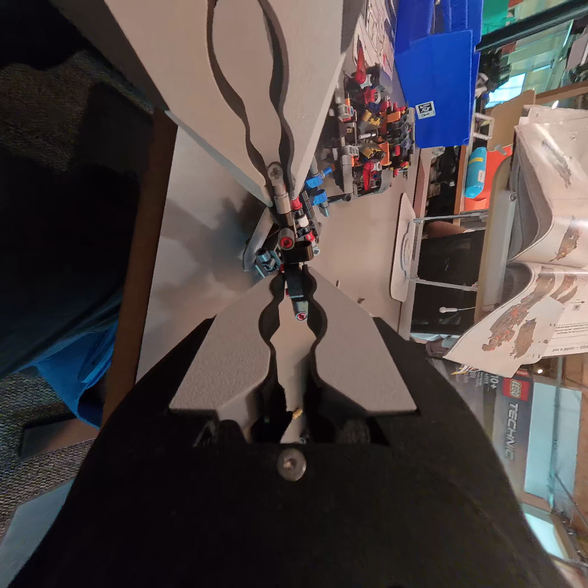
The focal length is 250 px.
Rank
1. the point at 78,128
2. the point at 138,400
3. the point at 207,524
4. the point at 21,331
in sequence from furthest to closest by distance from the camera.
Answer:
the point at 78,128 → the point at 21,331 → the point at 138,400 → the point at 207,524

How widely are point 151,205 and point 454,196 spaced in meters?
2.10

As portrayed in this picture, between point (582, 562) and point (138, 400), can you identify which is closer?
point (138, 400)

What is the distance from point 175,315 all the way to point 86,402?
2.008ft

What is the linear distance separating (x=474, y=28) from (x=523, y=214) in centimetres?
42.0

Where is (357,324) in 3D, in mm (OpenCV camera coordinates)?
(23, 11, 91)

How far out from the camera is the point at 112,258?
0.832 feet

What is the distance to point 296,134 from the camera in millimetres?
98

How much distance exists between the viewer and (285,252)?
0.12 m

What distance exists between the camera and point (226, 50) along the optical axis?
0.15m

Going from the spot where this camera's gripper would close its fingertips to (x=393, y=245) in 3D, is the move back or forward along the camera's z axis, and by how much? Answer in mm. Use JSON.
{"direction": "forward", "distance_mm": 346}

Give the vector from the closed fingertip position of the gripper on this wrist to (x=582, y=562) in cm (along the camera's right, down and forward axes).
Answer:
(500.0, 466.5, 412.6)

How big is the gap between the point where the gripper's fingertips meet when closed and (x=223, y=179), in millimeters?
73

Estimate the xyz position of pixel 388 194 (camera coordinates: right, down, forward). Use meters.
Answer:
(0.167, -0.177, 0.438)

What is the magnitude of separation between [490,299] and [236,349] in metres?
0.53

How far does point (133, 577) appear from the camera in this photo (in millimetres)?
37

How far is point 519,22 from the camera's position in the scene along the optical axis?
0.77 metres

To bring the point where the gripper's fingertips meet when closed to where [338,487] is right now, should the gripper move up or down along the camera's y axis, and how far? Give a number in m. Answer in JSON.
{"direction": "down", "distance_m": 0.051}

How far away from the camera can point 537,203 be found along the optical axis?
382 millimetres

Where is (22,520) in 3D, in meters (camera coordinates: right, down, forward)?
(-0.596, 0.497, 0.542)

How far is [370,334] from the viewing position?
0.09m

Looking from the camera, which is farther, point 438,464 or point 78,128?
point 78,128

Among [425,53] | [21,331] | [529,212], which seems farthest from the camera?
[529,212]

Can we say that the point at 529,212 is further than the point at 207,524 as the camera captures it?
Yes

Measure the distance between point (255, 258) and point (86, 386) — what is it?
0.54m

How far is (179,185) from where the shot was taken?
133mm

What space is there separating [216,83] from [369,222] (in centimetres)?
33.3
